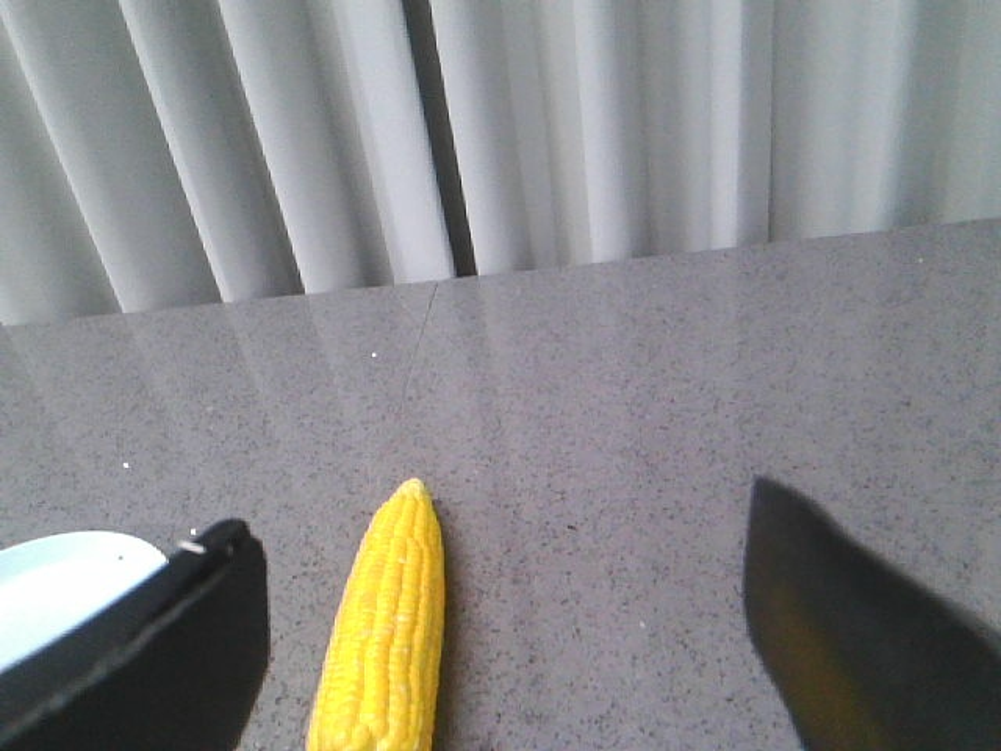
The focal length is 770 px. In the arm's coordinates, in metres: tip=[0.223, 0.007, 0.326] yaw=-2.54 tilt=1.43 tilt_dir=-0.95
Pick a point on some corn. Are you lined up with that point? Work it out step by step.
Corn: pixel (377, 692)
Going straight down, the gripper lands: below the image
Gap right in the image ≈ -0.079 m
Gap up in the image ≈ 0.114 m
Image right, in the arm's axes = (cos(yaw), sin(yaw)) = (cos(-2.54), sin(-2.54)) = (-0.824, -0.566)
Image up, in the arm's axes = (-sin(yaw), cos(yaw)) = (0.566, -0.824)
Move = gap right × image right + gap up × image up = -0.079 × (-0.824, -0.566) + 0.114 × (0.566, -0.824) = (0.130, -0.049) m
New position = tip + move = (0.223, 0.007) + (0.130, -0.049) = (0.353, -0.042) m
Distance to move = √(0.130² + (-0.049)²) = 0.139 m
Lined up (within 0.02 m)? 0.139 ≥ 0.02, so no
